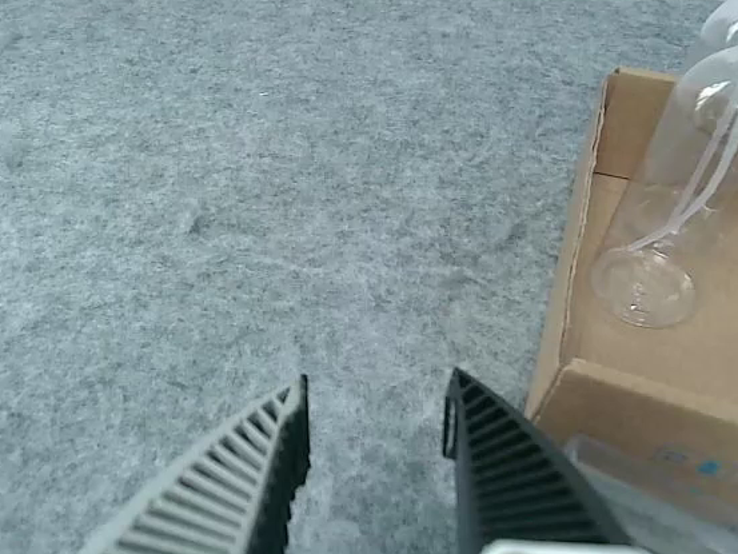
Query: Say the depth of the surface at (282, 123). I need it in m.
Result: 0.335 m
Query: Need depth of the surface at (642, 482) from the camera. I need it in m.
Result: 0.202 m
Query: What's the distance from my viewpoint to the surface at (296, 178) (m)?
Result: 0.308 m
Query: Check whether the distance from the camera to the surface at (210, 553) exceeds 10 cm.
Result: no
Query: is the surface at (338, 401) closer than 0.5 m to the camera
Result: yes
